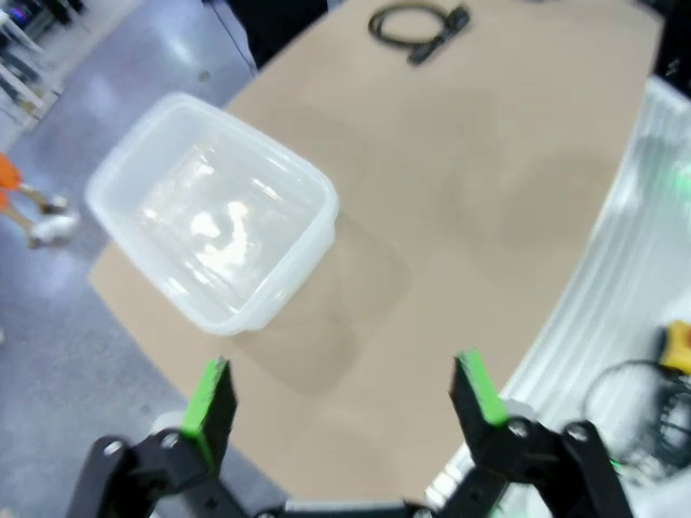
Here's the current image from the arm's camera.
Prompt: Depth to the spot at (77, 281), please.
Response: about 1647 millimeters

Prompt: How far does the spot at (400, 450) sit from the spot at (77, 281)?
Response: about 1873 millimeters

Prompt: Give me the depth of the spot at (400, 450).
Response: about 417 millimeters

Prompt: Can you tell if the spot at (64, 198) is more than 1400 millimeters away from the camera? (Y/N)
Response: Y

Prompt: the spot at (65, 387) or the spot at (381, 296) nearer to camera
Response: the spot at (381, 296)

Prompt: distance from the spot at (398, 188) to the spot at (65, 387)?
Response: about 1839 millimeters

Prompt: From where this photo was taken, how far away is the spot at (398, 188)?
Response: about 521 millimeters

